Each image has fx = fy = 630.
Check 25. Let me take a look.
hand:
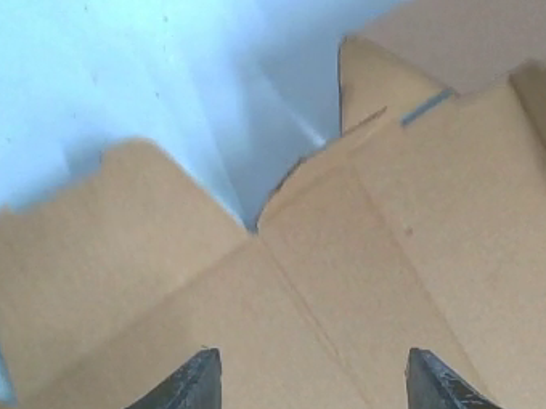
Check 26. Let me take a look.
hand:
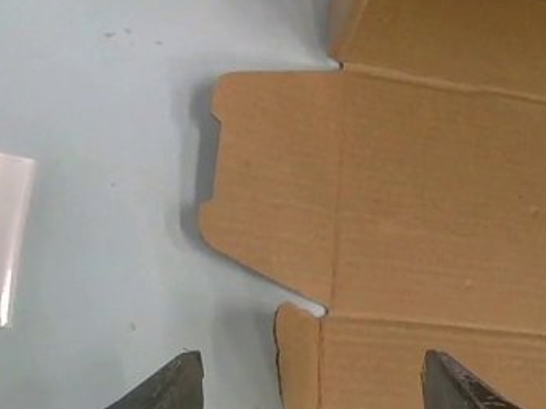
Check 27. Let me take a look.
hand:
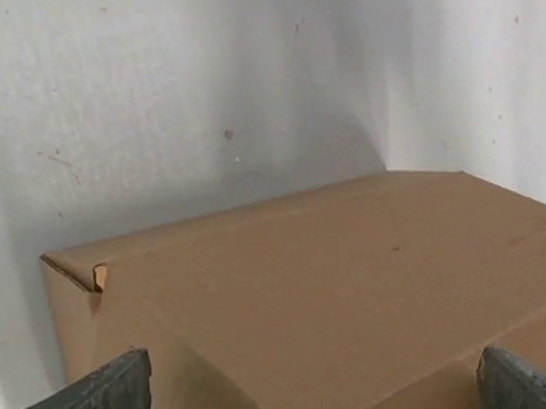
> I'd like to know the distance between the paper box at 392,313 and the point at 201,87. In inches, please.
5.1in
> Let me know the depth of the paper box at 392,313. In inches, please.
6.5in
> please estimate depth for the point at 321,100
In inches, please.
11.4in
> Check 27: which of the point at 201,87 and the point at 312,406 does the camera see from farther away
The point at 201,87
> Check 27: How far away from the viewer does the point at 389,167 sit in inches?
12.7in
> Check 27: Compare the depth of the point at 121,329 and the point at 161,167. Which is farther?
The point at 161,167
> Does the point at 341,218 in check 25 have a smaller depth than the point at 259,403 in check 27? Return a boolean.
False
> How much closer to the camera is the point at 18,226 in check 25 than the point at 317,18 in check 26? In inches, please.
1.8in
